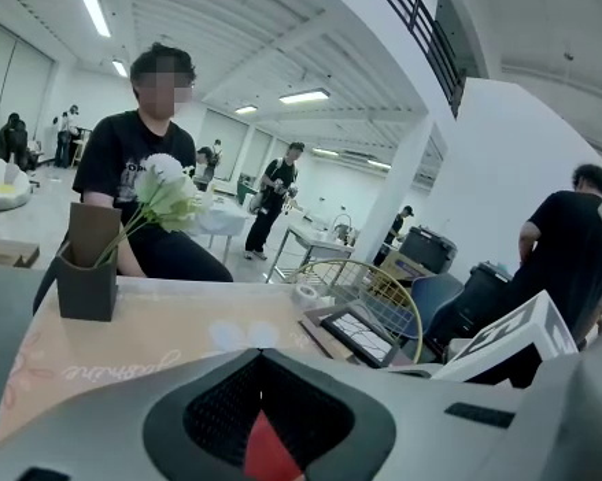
distant one of pixel (299, 340), pixel (248, 248) - Pixel (248, 248)
pixel (89, 102) camera range - 2.56 m
distance camera to pixel (402, 192) - 2.46 m
pixel (276, 96) z distance from camera - 3.92 m
pixel (111, 81) depth - 2.68 m
distance camera to pixel (342, 69) - 2.38 m
